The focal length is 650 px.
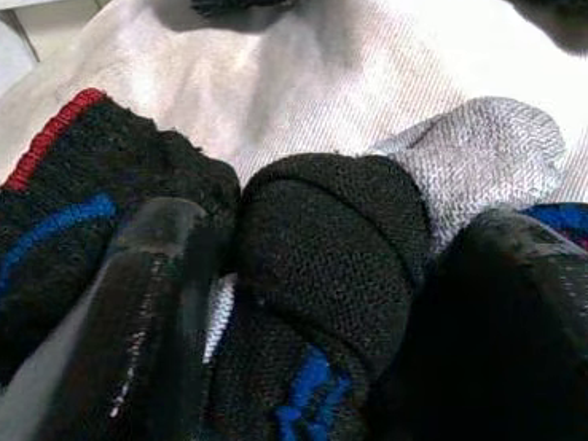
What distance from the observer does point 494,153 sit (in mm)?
96

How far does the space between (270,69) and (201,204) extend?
0.173ft

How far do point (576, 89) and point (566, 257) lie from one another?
0.199 feet

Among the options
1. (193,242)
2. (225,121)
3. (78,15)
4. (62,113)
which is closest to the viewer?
(193,242)

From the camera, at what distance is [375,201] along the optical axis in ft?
0.305

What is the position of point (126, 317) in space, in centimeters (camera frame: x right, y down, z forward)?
(-1.7, 1.0, 6.6)

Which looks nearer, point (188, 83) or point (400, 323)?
point (400, 323)

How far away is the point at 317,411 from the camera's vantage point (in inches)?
3.39

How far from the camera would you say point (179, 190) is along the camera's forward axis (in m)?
0.108

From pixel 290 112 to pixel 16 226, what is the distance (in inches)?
2.31

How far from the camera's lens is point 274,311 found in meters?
0.087

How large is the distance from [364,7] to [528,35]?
0.035 meters

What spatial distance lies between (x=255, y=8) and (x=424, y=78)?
5.9 centimetres

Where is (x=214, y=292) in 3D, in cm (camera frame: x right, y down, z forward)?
(-1.2, 1.0, 9.2)

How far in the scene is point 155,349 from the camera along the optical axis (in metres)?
0.065

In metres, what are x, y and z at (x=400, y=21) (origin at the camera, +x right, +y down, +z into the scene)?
(0.022, -0.042, 0.131)

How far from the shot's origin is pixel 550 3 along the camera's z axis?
128 millimetres

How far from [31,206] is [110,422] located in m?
0.057

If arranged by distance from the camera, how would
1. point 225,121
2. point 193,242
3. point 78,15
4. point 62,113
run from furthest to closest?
1. point 78,15
2. point 225,121
3. point 62,113
4. point 193,242

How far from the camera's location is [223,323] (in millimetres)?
92

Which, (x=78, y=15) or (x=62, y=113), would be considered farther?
(x=78, y=15)

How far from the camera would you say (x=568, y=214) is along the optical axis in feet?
0.333

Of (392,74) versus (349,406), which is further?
(392,74)
